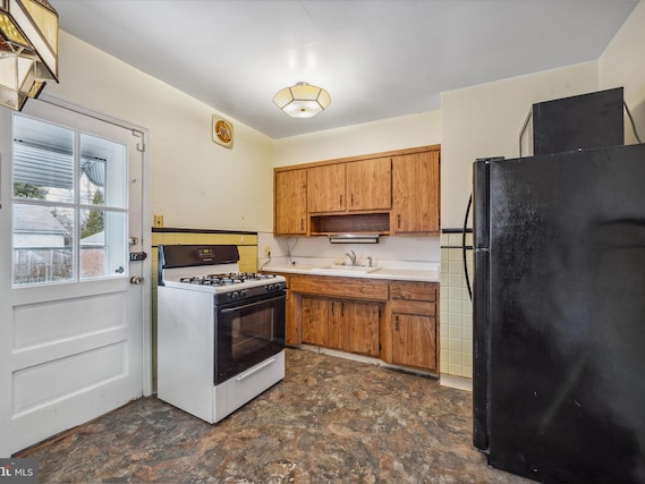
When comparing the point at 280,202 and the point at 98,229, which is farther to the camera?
the point at 280,202

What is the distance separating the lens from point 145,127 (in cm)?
229

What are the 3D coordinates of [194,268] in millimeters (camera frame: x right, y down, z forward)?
(-1110, 227, 2490)

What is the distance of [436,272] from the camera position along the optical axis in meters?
3.00

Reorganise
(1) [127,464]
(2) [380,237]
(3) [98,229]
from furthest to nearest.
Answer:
(2) [380,237] → (3) [98,229] → (1) [127,464]

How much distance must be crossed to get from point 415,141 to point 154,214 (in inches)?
102

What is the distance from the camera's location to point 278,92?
7.78 feet

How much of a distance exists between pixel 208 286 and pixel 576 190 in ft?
7.09

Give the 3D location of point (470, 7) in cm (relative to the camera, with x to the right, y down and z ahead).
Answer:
(85, -134, 165)

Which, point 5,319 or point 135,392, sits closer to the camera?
point 5,319

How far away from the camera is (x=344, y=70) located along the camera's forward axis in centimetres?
226

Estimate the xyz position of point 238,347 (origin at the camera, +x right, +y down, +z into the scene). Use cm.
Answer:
(-61, 77, 209)

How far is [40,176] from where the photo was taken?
5.76 ft

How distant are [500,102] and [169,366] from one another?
3.38 meters

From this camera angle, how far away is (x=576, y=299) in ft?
4.55

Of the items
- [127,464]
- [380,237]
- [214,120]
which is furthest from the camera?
[380,237]

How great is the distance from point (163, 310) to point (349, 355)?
1863 mm

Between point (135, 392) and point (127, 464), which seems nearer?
point (127, 464)

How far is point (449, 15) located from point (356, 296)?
226cm

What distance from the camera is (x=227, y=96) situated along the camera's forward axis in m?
2.64

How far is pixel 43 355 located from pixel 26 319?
246 mm

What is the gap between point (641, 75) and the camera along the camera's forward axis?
5.31 ft

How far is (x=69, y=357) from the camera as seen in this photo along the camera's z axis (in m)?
1.87
